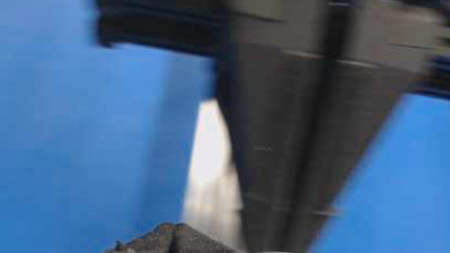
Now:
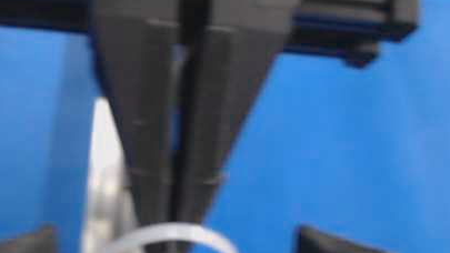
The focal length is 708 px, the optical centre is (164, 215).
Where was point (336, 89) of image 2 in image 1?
[435, 132]
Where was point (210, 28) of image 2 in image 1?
[343, 62]
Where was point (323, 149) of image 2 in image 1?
[419, 190]
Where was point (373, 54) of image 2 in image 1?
out of view
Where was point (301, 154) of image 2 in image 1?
[396, 193]
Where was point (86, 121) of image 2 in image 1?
[186, 139]
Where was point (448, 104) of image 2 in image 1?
out of view
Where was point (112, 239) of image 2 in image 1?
out of view
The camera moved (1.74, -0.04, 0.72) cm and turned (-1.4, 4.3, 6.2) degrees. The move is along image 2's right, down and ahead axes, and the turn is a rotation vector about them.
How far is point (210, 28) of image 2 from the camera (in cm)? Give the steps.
Same point in image 1: (343, 62)
Lens distortion: small
With the camera's turn undone = (343, 62) rotated by (1.4, -4.3, -6.2) degrees = (270, 31)
Parallax in x = 270 - 210 = 60 px
Pixels from centre = 270 - 164 = 106 px
Depth = (focal length * move right - pixels from centre * move ahead) / parallax = (708 * 1.74 - 106 * 0.72) / 60 = (1231.92 - 76.32) / 60 = 1155.6 / 60 = 19.3 cm
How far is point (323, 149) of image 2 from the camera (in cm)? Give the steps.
Same point in image 1: (419, 190)
Lens distortion: small
With the camera's turn undone = (419, 190) rotated by (1.4, -4.3, -6.2) degrees = (356, 149)
Parallax in x = 356 - 323 = 33 px
Pixels from centre = 356 - 164 = 192 px
Depth = (focal length * move right - pixels from centre * move ahead) / parallax = (708 * 1.74 - 192 * 0.72) / 33 = (1231.92 - 138.24) / 33 = 1093.68 / 33 = 33.1 cm
